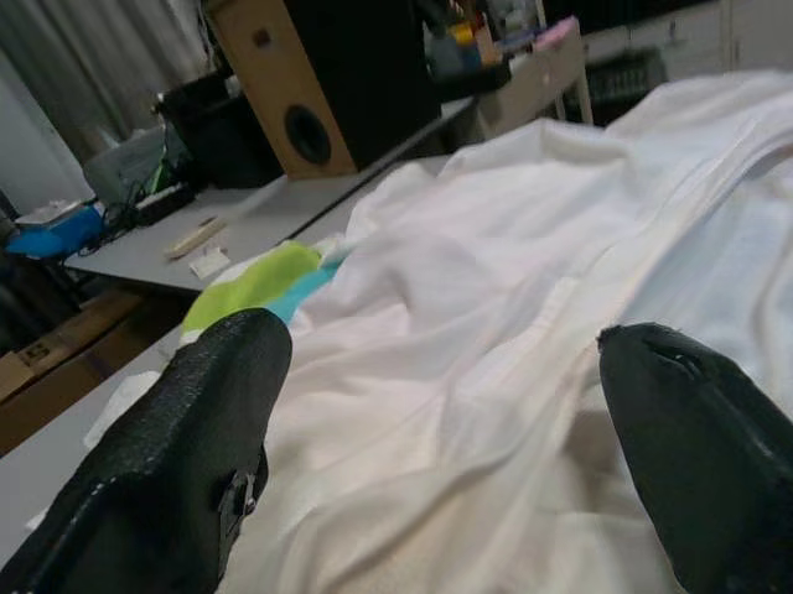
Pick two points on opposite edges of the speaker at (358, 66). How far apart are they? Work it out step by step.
Real span ≈ 33.6 cm
Opposite edges: (247, 95), (422, 50)
Apparent span = sqrt((422 - 247)^2 + (95 - 50)^2) = 181 px
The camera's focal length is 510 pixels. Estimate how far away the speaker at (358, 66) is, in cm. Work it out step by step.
Depth = focal length * real span / apparent span = 510 * 33.6 / 181 = 94.7 cm
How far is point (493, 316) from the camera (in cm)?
15.8
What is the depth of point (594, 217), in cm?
16.3
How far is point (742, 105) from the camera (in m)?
0.201
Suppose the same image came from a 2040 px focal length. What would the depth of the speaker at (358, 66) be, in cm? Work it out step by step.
Depth = focal length * real span / apparent span = 2040 * 33.6 / 181 = 378.7 cm
